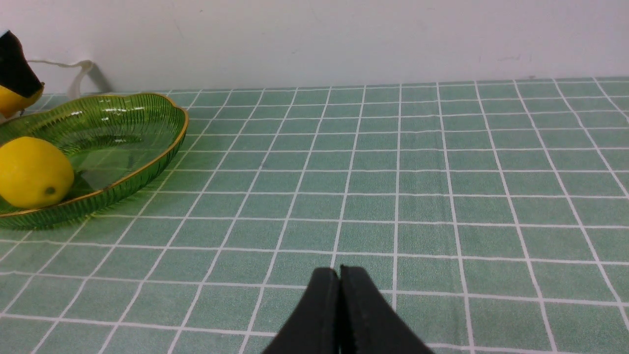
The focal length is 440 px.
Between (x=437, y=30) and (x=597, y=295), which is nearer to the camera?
(x=597, y=295)

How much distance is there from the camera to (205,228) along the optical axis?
1.291 ft

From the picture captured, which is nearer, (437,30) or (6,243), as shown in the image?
(6,243)

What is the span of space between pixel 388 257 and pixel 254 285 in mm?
105

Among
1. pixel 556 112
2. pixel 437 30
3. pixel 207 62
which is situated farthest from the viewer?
pixel 207 62

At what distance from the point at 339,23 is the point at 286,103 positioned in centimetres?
12.2

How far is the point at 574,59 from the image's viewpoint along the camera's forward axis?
1.880ft

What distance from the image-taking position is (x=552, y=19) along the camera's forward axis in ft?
1.788

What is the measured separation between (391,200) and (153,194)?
0.234 m

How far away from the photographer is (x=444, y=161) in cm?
45.2

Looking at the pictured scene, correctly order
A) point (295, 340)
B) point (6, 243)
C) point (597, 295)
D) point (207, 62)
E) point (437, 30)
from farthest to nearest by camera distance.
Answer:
point (207, 62)
point (437, 30)
point (6, 243)
point (597, 295)
point (295, 340)

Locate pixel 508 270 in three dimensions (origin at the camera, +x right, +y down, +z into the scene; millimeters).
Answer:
(135, 62, 327)

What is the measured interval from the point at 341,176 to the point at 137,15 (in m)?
0.382

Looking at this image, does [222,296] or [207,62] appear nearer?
[222,296]

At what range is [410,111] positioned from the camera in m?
0.549

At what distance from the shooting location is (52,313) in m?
0.327

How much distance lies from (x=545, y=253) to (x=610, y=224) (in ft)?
0.221

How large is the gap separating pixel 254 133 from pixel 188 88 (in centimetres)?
19.3

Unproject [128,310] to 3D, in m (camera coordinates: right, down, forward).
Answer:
(-0.141, 0.090, 0.323)

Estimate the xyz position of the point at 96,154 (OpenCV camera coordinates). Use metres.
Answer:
(-0.263, -0.035, 0.519)

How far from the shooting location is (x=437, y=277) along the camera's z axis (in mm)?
327

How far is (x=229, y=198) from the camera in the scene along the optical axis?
42.8cm

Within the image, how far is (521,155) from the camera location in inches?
17.72
